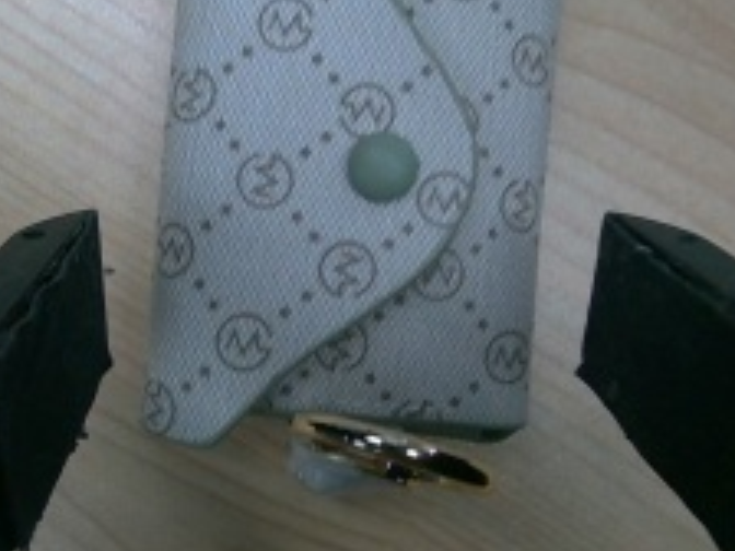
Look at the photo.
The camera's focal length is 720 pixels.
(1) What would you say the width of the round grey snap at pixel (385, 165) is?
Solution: 0.4 in
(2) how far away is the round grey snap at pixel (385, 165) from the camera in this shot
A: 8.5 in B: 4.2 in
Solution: B
